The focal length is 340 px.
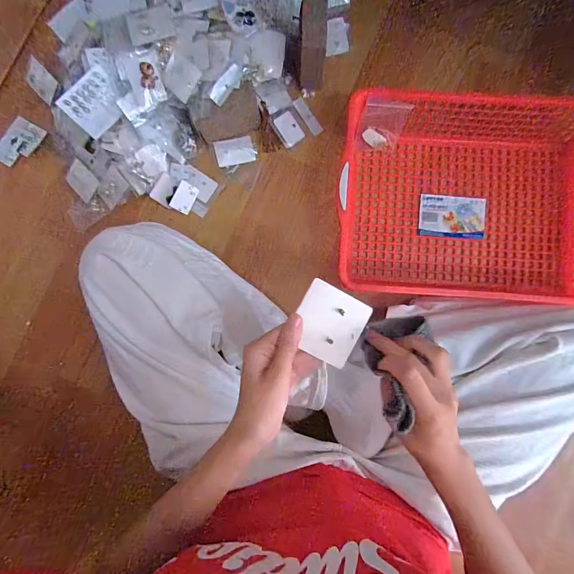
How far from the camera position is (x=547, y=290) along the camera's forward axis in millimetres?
552

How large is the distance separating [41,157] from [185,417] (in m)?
0.516

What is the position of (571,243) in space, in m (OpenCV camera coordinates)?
(0.458, -0.070, 0.543)

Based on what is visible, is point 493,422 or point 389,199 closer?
point 493,422

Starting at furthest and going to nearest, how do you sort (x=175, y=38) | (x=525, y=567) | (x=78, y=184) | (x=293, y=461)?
(x=78, y=184), (x=175, y=38), (x=293, y=461), (x=525, y=567)

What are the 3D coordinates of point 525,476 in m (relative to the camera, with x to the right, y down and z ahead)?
(0.301, 0.240, 0.426)

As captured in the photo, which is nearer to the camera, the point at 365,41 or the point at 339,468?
the point at 339,468

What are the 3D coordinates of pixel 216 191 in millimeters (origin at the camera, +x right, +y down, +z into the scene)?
(-122, -166, 583)

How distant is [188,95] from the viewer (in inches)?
19.93

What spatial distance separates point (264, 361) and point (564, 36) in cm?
64.6

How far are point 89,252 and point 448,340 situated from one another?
1.570ft

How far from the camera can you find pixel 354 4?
22.53 inches

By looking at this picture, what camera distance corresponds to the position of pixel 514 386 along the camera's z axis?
1.413 feet

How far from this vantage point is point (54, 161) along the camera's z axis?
1.904 ft

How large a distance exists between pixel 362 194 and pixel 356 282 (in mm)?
150

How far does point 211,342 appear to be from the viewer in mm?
416

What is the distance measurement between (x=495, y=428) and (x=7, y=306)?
31.82 inches

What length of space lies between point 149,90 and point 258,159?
0.190 metres

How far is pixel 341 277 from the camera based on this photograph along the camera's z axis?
480 mm

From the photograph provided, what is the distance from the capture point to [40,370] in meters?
0.633

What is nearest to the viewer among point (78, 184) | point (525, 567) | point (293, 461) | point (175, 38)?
point (525, 567)

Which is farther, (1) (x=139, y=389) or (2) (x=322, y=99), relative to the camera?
(2) (x=322, y=99)

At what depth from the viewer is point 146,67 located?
0.498 meters
